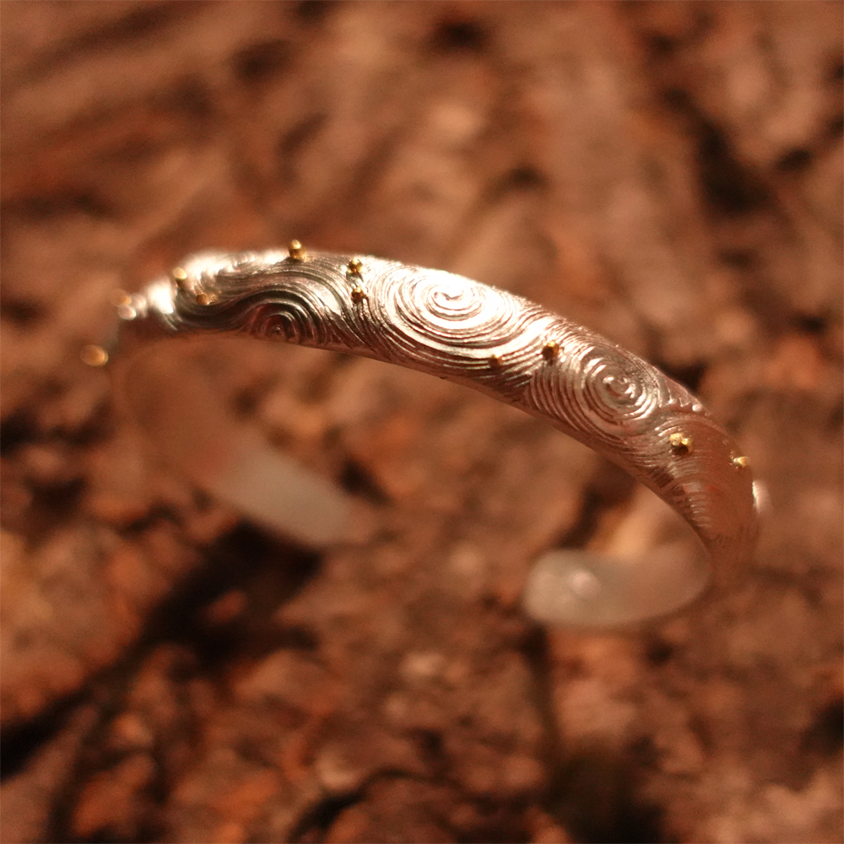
At its longest, the silver bracelet near (448, 352) measures roughly 6.0cm.
